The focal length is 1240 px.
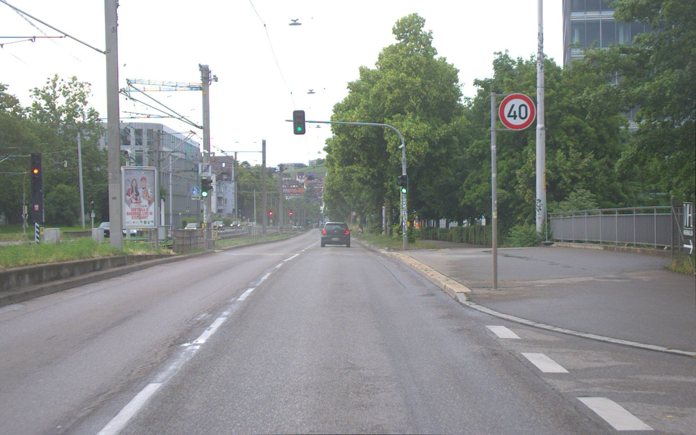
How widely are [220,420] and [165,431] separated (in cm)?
70

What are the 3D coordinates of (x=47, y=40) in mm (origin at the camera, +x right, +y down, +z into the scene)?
(-7867, -4537, 32797)

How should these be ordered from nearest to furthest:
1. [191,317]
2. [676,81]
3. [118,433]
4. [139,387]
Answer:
[118,433] < [139,387] < [191,317] < [676,81]

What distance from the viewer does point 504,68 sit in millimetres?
59450

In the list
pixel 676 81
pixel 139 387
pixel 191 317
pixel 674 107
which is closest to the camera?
pixel 139 387

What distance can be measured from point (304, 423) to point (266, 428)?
26 centimetres

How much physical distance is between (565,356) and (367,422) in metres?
4.70

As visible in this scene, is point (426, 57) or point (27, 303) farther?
point (426, 57)

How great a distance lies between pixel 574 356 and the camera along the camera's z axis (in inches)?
506

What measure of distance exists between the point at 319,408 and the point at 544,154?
4454cm

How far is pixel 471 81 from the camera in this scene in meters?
61.9

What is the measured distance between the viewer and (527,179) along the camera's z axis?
178 ft

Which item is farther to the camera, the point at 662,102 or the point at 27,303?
the point at 662,102

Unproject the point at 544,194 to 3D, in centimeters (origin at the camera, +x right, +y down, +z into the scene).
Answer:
(832, -77, 5200)

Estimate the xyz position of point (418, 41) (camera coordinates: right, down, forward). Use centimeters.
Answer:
(364, -849, 6190)

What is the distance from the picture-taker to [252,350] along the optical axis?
13013 mm

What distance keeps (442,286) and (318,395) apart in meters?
13.6

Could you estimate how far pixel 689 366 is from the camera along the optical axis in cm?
1223

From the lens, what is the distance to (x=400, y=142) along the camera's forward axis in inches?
2285

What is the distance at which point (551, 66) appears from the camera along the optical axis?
169ft

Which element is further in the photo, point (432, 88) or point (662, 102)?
point (432, 88)

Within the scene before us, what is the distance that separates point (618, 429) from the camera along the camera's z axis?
28.3ft

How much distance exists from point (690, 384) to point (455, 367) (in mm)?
2149
